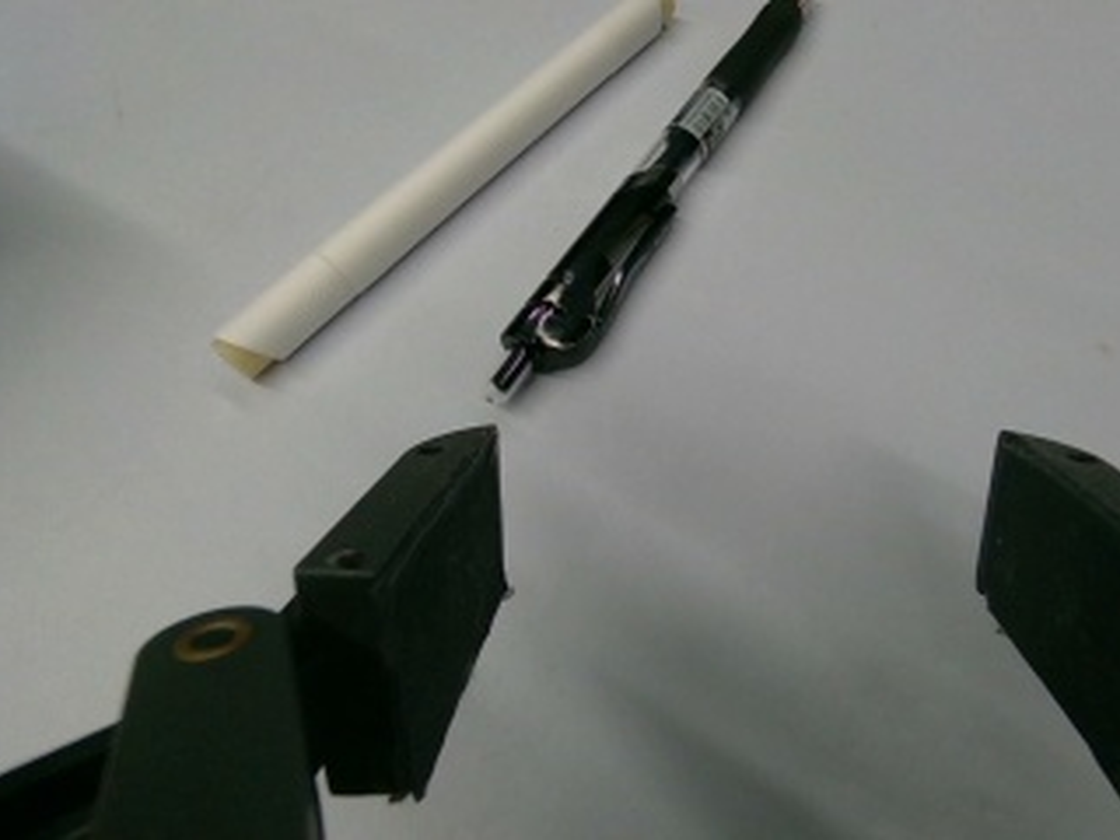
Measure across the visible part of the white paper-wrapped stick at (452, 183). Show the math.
Real size ≈ 1.3 cm
Edges: (430, 157), (468, 202)
Apparent size = √((468 − 430)² + (202 − 157)²) = 59 px
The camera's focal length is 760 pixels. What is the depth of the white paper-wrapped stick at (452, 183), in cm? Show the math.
Distance = focal length × real size ÷ apparent size = 760 × 1.3 ÷ 59 = 16.7 cm
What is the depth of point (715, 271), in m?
0.166
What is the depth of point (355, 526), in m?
0.074
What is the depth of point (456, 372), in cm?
15.7
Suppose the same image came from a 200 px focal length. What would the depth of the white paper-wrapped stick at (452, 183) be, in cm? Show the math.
Distance = focal length × real size ÷ apparent size = 200 × 1.3 ÷ 59 = 4.4 cm
